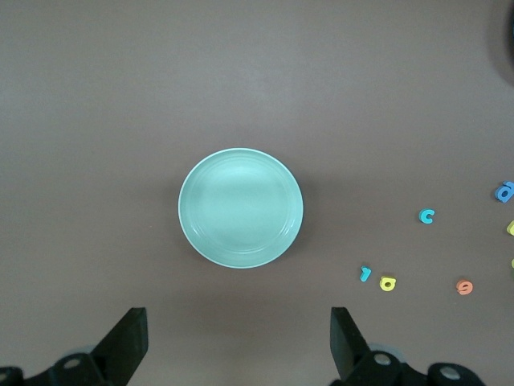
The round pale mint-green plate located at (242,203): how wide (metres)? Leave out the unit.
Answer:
0.196
